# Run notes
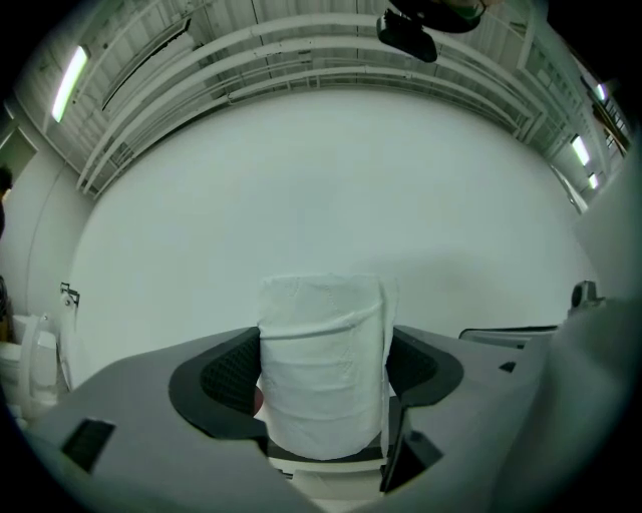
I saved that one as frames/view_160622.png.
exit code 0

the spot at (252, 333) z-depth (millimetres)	91
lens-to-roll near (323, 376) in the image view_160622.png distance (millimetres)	83
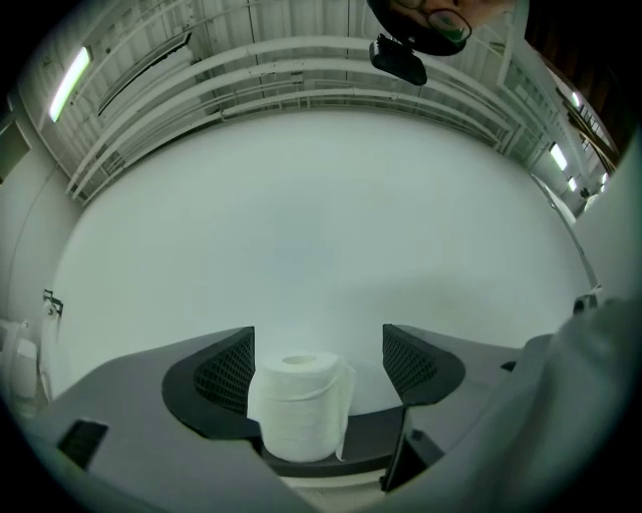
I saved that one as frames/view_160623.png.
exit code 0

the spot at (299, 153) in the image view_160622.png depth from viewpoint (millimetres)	382
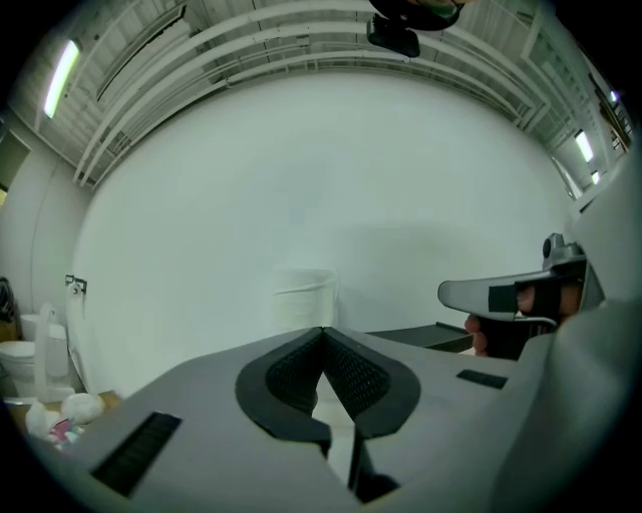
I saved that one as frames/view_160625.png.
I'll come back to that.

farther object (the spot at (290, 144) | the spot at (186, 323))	spot at (290, 144)
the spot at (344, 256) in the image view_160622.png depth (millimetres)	248
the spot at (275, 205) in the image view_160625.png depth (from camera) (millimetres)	324
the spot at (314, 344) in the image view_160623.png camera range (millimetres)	208
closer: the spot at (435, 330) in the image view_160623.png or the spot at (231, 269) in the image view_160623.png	spot at (435, 330) in the image view_160623.png
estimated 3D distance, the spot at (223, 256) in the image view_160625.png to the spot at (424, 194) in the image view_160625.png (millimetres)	484
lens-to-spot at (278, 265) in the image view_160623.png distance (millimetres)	271
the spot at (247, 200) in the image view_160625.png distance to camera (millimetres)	336
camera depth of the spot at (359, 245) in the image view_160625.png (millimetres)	283
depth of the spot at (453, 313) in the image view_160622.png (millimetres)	194
